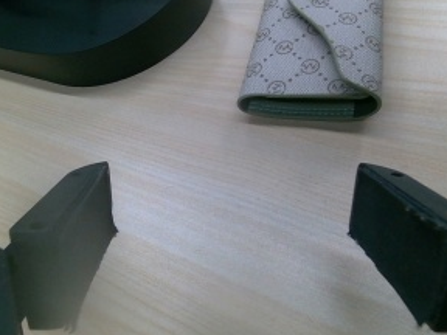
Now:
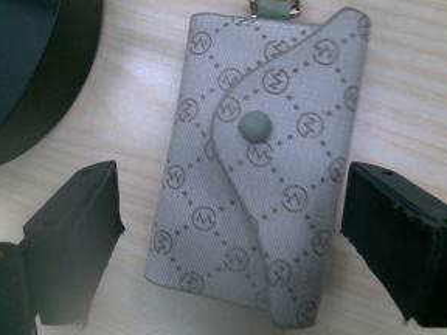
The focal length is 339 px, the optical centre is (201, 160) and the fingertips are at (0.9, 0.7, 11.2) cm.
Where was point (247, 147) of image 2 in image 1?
[312, 0]
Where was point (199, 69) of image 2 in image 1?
out of view
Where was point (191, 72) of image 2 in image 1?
out of view
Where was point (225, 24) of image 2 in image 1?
out of view
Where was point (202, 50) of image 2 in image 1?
out of view
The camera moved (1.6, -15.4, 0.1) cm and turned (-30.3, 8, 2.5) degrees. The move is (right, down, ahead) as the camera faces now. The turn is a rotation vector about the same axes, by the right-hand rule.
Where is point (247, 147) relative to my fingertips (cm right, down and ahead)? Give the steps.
Same point in image 1: (312, 0)
Lens distortion: small
Corrected for the turn = (312, 0) rotated by (30.3, -8, -2.5) degrees = (293, -322)
Parallax in y = -322 - 147 = -469 px
Pixels from centre = -322 - 160 = -482 px
Depth = (focal length · move down - pixels from centre · move ahead) / parallax = (339 · (-15.4) - (-482) · 0.1) / (-469) = (-5220.6 - (-48.2)) / (-469) = -5172.4 / (-469) = 11.0 cm
Right of the camera = (x - centre x) · depth / focal length = (247 - 201) · 11.0 / 339 = 1.5 cm
Down from the camera = (y - centre y) · depth / focal length = (147 - 160) · 11.0 / 339 = -0.4 cm
Offset = (right, down, depth) - fingertips = (1.5, -0.4, 11.0) - (0.9, 0.7, 11.2) = (0.6, -1.1, -0.2) cm
Between the fingers? maybe
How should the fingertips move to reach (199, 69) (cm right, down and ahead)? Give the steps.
Same point in image 1: out of view, so can't triangulate
Depth ≈ 11.8 cm
Right of the camera = (x - centre x) · depth / focal length = (199 - 201) · 11.8 / 339 = -0.1 cm
Down from the camera = (y - centre y) · depth / focal length = (69 - 160) · 11.8 / 339 = -3.2 cm
Offset = (right, down, depth) - fingertips = (-0.1, -3.2, 11.8) - (0.9, 0.7, 11.2) = (-1.0, -3.9, 0.6) cm
Between the fingers? no
